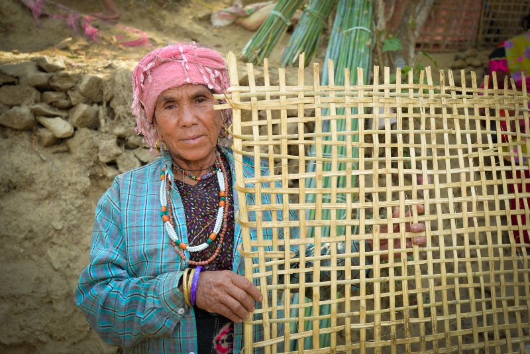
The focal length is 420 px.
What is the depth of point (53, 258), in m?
2.60
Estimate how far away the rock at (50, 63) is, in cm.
281.4
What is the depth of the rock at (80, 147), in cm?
280.9
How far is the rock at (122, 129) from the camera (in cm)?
286.5
